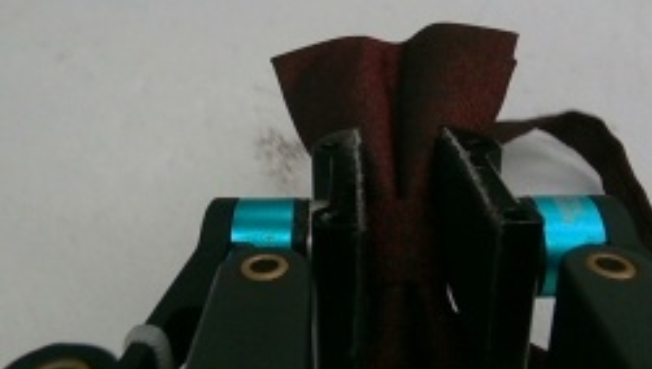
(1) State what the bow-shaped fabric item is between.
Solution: The bow-shaped fabric item is between the two black jaws of the gripper.
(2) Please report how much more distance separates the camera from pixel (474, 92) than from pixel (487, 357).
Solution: 4.9 centimeters
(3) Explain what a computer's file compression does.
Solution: File compression encodes data so that it takes up less storage space.
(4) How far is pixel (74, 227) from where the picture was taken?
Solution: 17.4 centimeters
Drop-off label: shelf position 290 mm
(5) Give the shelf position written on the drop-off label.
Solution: The shelf position on the label is 290 mm.
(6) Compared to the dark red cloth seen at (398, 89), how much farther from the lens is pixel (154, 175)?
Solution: 4.9 centimeters
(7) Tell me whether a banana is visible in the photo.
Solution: No, there is no banana in the photo.
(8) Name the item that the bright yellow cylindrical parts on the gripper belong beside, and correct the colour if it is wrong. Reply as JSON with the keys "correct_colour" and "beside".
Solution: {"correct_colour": "bright blue", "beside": "black gripper jaws"}
